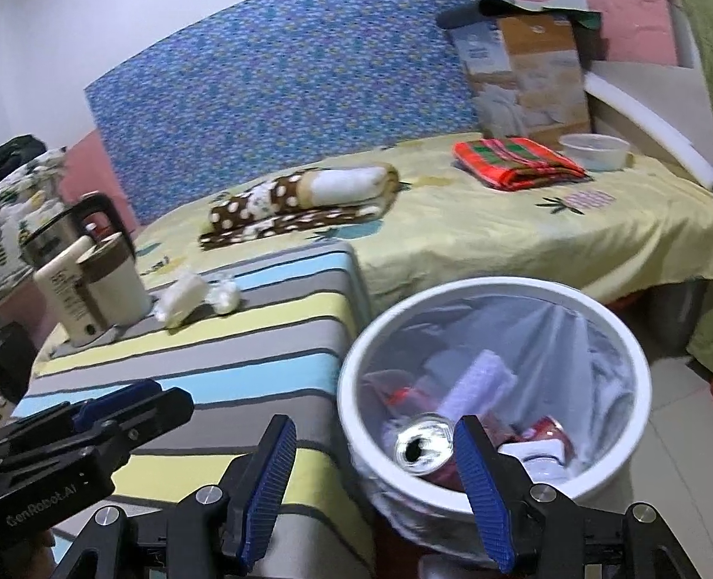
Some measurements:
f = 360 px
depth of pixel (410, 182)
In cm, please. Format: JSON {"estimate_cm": 97.0}
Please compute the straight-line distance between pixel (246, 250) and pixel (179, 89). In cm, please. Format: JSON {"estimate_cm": 102.9}
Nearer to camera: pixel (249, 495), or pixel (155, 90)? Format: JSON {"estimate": "pixel (249, 495)"}
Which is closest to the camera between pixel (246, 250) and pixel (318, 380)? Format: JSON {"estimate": "pixel (318, 380)"}
